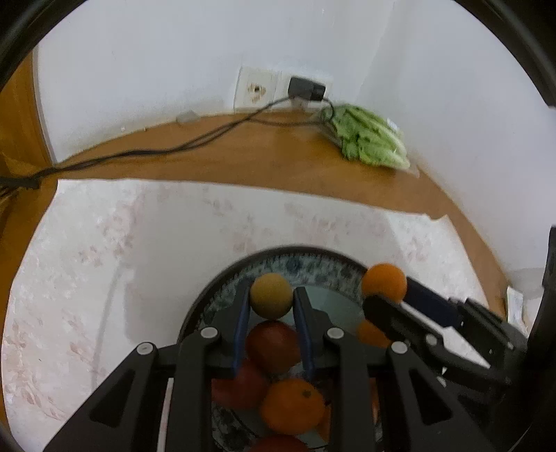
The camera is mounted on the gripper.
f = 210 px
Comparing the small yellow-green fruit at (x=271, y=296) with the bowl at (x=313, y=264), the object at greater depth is the bowl.
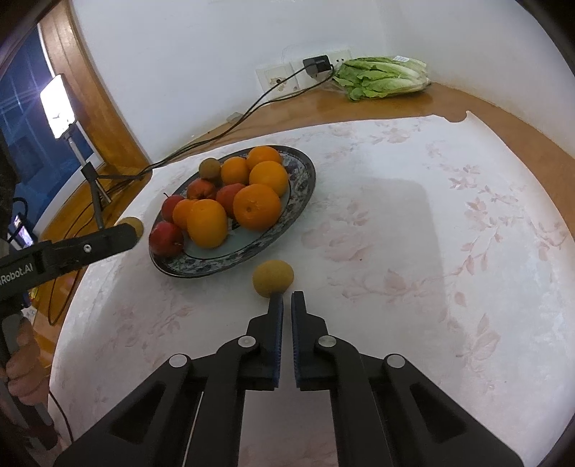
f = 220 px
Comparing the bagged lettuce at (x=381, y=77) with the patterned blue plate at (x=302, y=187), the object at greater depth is the bagged lettuce.
